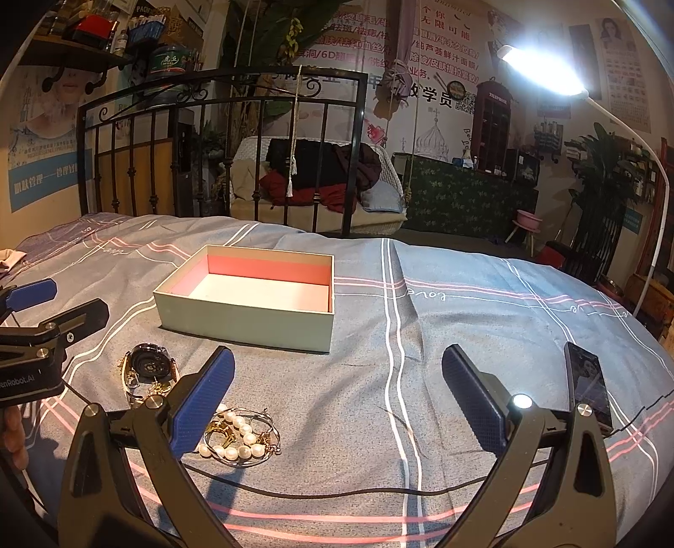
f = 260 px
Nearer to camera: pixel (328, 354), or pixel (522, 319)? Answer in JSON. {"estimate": "pixel (328, 354)"}
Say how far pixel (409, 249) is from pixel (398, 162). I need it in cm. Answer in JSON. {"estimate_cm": 208.8}
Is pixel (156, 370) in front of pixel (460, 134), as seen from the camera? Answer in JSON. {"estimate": true}
